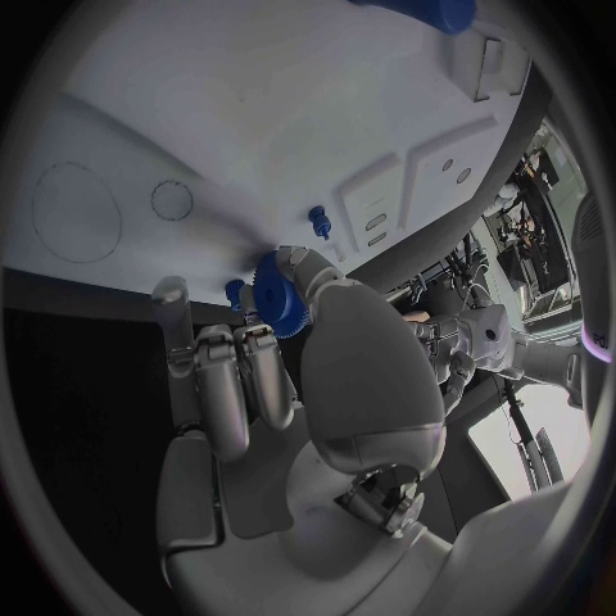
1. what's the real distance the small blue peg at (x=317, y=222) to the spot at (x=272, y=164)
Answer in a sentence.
The distance separating the small blue peg at (x=317, y=222) and the spot at (x=272, y=164) is roughly 5.2 centimeters.
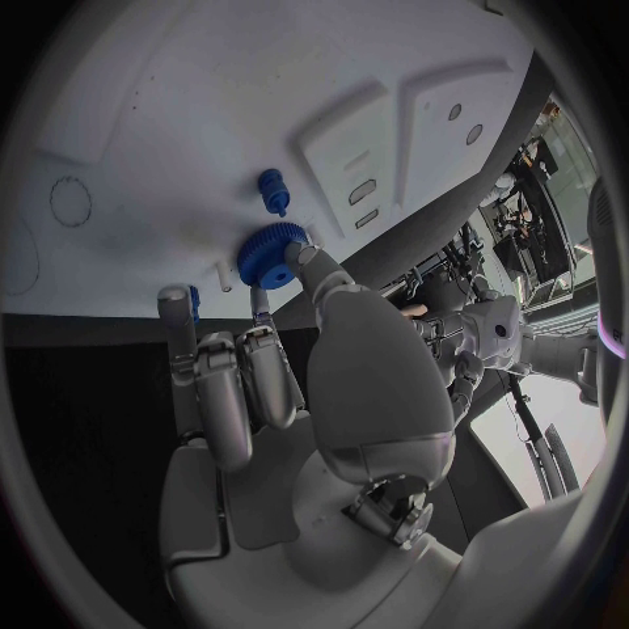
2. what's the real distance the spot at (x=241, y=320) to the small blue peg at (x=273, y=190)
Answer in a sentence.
The distance separating the spot at (x=241, y=320) and the small blue peg at (x=273, y=190) is roughly 20.4 centimeters.
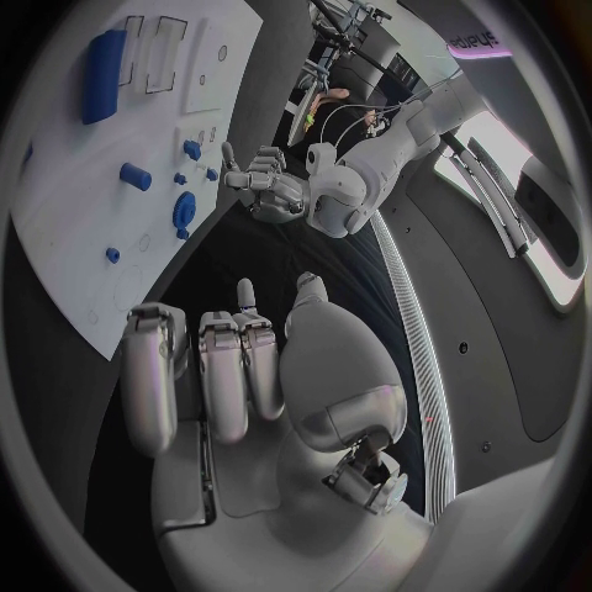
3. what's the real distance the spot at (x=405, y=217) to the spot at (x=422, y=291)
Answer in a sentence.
The distance separating the spot at (x=405, y=217) and the spot at (x=422, y=291) is roughly 105.4 centimeters.
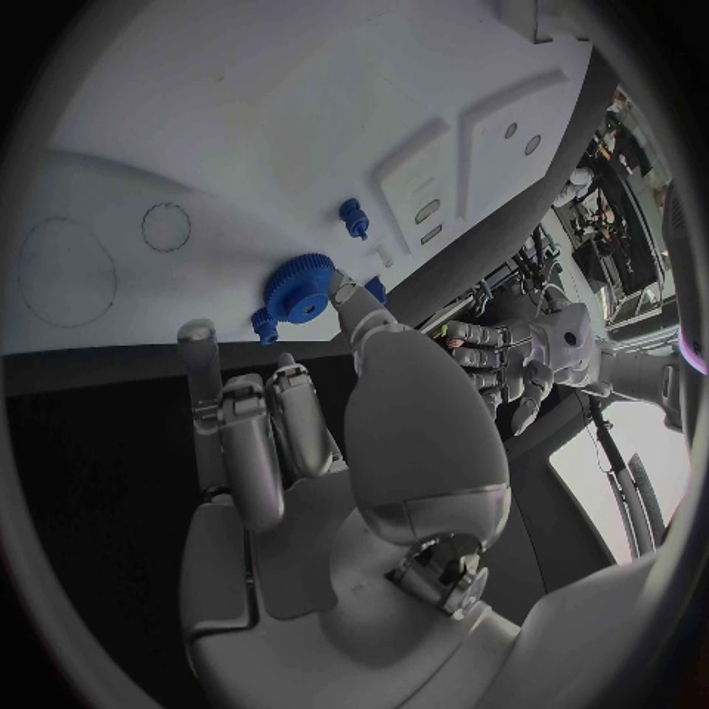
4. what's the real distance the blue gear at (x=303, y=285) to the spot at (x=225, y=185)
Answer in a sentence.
The distance separating the blue gear at (x=303, y=285) and the spot at (x=225, y=185) is roughly 8.0 centimeters.
